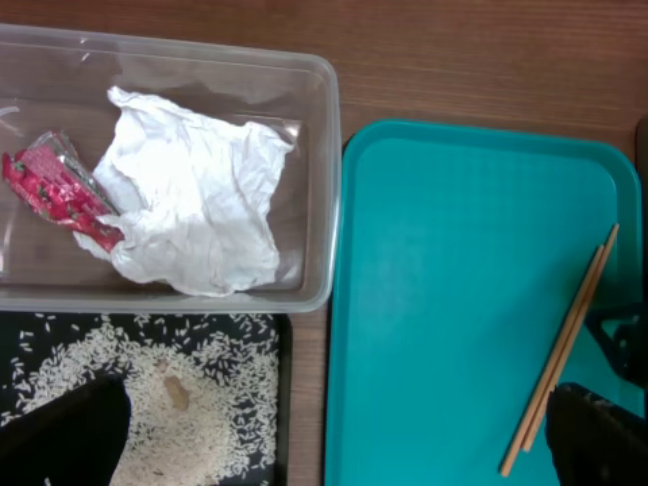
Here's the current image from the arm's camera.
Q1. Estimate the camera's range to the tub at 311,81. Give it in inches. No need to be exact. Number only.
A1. 13

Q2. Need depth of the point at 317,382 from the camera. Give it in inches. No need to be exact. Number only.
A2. 15

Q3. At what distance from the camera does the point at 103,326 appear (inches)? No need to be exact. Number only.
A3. 15

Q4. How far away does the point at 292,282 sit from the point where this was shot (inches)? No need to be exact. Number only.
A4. 16

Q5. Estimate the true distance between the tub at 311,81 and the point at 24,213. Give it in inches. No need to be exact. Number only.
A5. 11

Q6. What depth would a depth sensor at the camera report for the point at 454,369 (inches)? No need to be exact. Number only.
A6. 16

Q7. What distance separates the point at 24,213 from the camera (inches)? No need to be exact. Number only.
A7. 15

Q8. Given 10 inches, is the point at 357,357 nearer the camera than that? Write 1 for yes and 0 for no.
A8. 0

